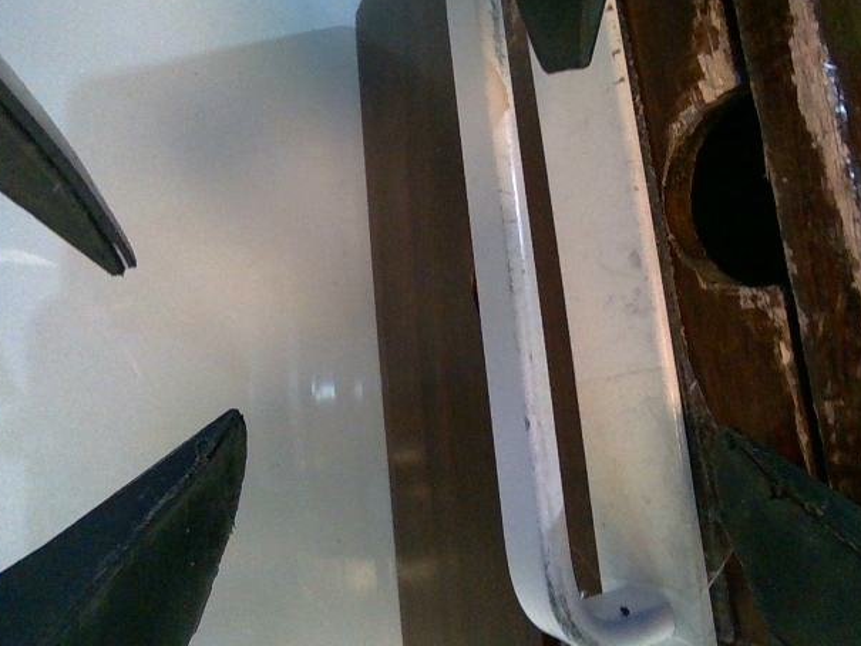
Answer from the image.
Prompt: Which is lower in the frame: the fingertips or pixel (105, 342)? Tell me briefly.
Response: In the frame, the fingertips appear lower than pixel (105, 342).

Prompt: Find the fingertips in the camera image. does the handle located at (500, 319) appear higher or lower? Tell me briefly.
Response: In the camera image, the handle located at (500, 319) appears higher than the fingertips.

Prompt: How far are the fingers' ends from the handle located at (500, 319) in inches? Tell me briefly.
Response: About 1 inch straight-line.

